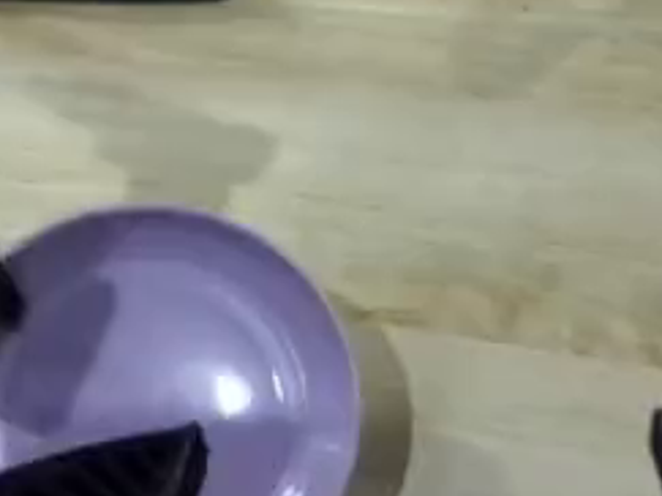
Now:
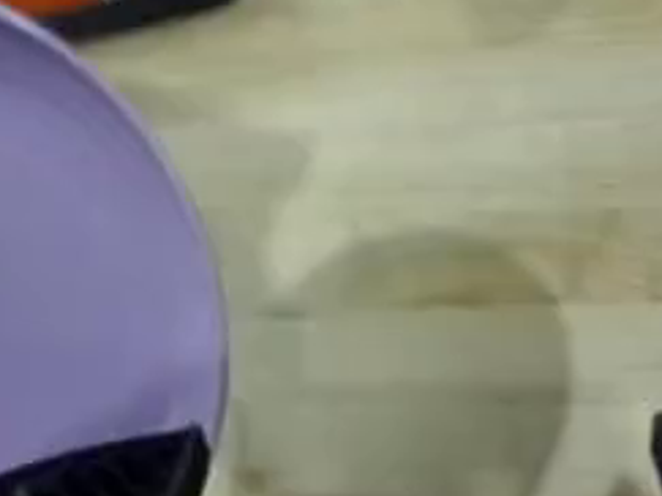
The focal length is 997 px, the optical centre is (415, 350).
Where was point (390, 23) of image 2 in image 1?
[376, 52]
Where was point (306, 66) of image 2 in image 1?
[287, 74]
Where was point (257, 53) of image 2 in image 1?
[241, 51]
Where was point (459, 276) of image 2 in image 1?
[400, 298]
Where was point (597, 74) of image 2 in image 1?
[561, 141]
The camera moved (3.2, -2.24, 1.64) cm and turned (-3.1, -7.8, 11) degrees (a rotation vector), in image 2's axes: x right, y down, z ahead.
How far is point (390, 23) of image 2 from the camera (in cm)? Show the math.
Match in image 1: (376, 52)
Lens distortion: small
Without the rotation = (376, 52) rotated by (3.1, 7.8, -11) degrees = (449, -7)
Disparity in x = 449 - 390 = 59 px
Pixels from centre = 449 - 415 = 34 px
Depth = (focal length * move right - pixels from centre * move ahead) / disparity = (997 * 3.2 - 34 * 1.64) / 59 = (3190.4 - 55.76) / 59 = 3134.64 / 59 = 53.1 cm
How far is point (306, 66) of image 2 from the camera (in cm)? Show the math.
Match in image 1: (287, 74)
Lens distortion: small
Without the rotation = (287, 74) rotated by (3.1, 7.8, -11) degrees = (366, 36)
Disparity in x = 366 - 306 = 60 px
Pixels from centre = 366 - 415 = -49 px
Depth = (focal length * move right - pixels from centre * move ahead) / disparity = (997 * 3.2 - (-49) * 1.64) / 60 = (3190.4 - (-80.36)) / 60 = 3270.76 / 60 = 54.5 cm
